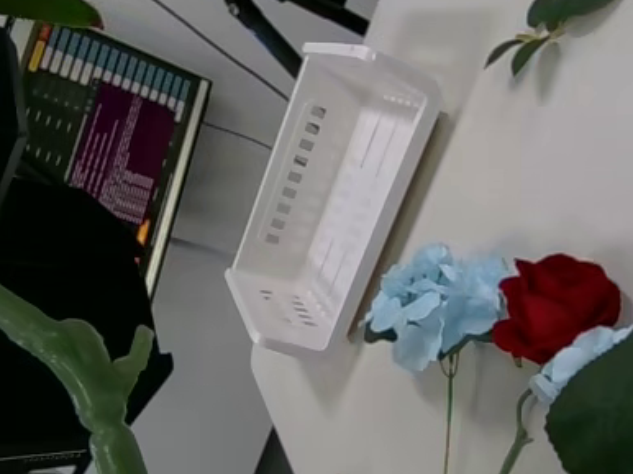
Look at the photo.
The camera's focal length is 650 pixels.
Operator: I'd like to know the width of the blue flower at (435,304).
Robot: 12.2 cm
Operator: The blue flower at (435,304) is how far from the camera?
Robot: 51.3 cm
